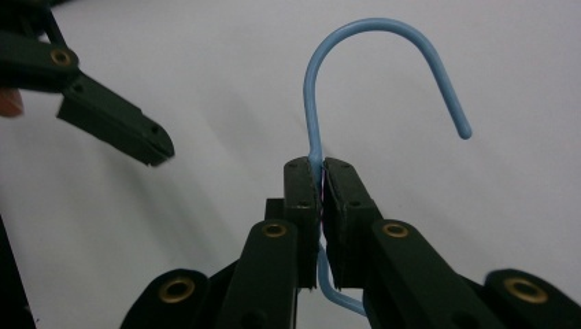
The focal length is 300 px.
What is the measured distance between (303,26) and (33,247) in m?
0.228

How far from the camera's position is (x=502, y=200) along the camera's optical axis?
0.562 ft

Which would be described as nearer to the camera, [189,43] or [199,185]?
[199,185]

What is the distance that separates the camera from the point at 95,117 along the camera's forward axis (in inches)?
4.15

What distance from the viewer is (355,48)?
220 mm

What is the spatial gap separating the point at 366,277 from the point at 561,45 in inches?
10.06

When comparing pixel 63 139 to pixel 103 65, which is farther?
pixel 103 65

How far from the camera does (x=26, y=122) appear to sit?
0.202 metres

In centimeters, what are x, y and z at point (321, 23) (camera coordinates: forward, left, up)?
(23.1, -2.4, 10.9)

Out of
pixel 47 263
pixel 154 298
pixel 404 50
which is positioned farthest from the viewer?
pixel 404 50

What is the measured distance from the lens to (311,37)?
22.5 centimetres

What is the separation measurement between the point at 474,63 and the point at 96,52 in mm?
280

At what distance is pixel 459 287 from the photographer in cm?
4.9

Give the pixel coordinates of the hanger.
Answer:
[380, 25]

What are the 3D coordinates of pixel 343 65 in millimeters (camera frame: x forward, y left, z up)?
(214, -38, 71)

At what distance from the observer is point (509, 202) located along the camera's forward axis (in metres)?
0.171

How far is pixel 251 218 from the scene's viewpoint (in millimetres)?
171
